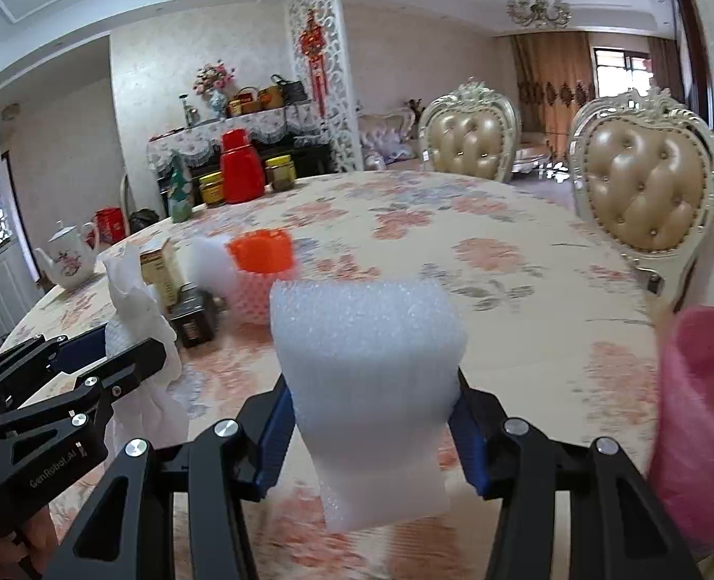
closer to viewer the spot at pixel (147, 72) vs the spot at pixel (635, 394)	the spot at pixel (635, 394)
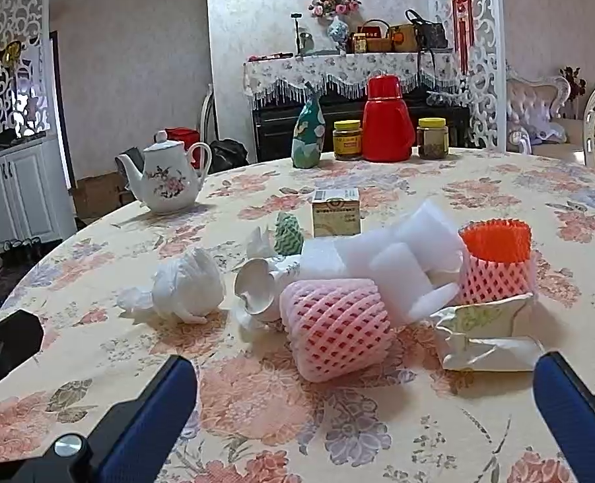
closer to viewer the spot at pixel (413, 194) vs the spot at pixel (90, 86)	the spot at pixel (413, 194)
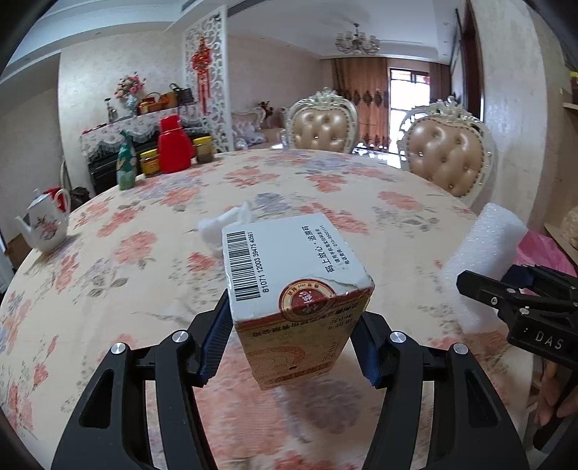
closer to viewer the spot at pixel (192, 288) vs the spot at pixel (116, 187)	the spot at pixel (192, 288)
